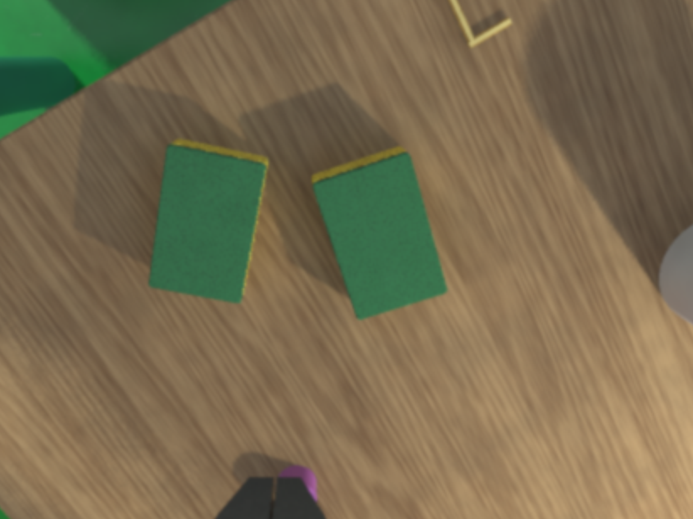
The camera sees the point at (78, 107) at a depth of 404 mm.
The camera sees the sponge at (206, 219) at a depth of 400 mm.
The camera sees the point at (587, 504) at a depth of 524 mm.
The camera sees the point at (196, 445) at a depth of 483 mm.
The camera sees the point at (424, 476) at a depth of 505 mm.
